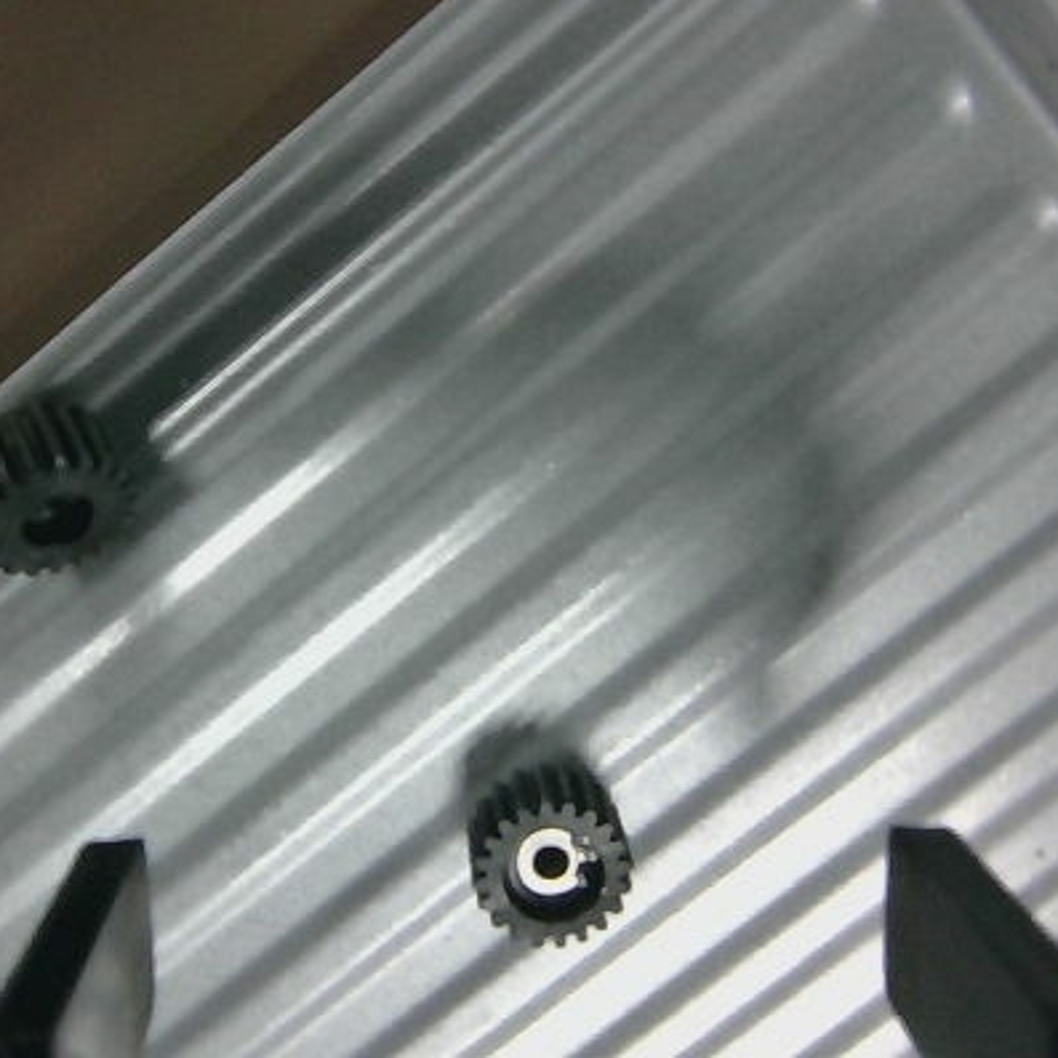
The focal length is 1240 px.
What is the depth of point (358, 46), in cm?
16.7
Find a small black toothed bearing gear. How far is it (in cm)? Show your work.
Location: (552, 856)
Opposite edges: (519, 770), (574, 934)
Apparent span = √((574 − 519)² + (934 − 770)²) = 173 px
Actual span ≈ 2.2 cm
Depth = focal length × actual span ÷ apparent span = 1240 × 2.2 ÷ 173 = 15.8 cm
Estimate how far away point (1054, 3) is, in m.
0.159
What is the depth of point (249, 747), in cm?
17.5
